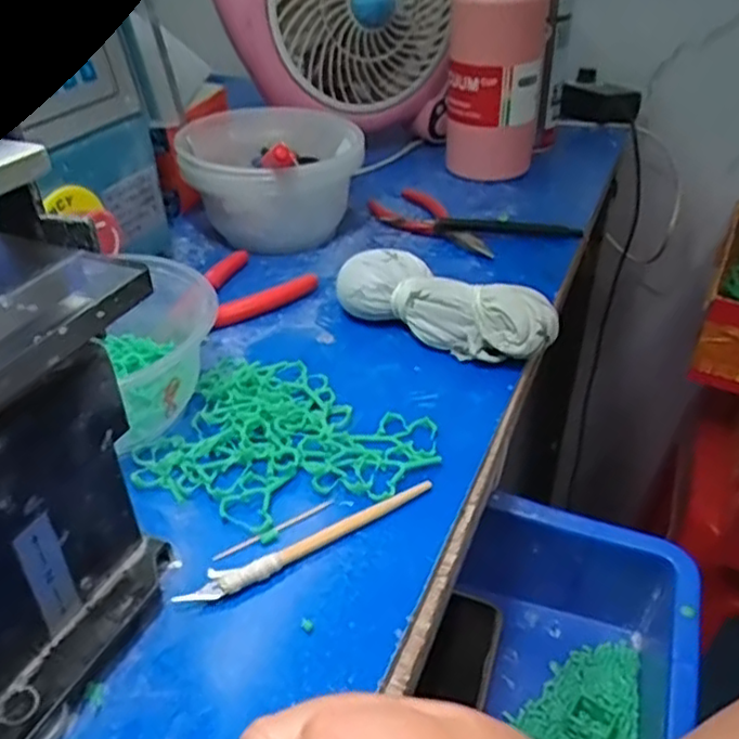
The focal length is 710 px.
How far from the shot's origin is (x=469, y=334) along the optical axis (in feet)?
1.33

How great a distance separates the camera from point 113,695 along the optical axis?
0.26m

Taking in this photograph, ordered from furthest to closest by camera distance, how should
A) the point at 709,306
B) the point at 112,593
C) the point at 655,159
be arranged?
1. the point at 655,159
2. the point at 709,306
3. the point at 112,593

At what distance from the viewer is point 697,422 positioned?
80.9cm

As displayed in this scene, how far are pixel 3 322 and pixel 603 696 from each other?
0.36 metres

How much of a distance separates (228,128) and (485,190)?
0.742ft

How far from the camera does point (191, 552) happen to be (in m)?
0.31

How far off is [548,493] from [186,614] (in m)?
0.83

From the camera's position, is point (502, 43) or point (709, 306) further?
point (709, 306)

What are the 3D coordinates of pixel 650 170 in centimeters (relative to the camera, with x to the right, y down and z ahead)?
(29.8, -21.0, 75.0)

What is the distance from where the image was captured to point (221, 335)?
44.6 centimetres

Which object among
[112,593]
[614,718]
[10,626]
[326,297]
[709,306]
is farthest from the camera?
[709,306]

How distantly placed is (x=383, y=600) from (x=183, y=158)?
34.9 centimetres

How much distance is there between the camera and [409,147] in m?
0.69

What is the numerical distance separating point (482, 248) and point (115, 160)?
26.0cm

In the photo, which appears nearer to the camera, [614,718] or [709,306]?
[614,718]

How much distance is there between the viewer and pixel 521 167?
659mm

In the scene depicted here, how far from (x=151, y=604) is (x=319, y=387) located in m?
0.15

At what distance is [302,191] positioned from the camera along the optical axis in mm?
493

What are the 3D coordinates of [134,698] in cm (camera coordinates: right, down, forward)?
(-8.4, 11.8, 25.4)

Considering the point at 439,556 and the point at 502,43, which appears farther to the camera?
the point at 502,43

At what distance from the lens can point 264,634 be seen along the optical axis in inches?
10.76

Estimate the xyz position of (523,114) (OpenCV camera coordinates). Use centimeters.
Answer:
(13.1, -21.6, 60.0)
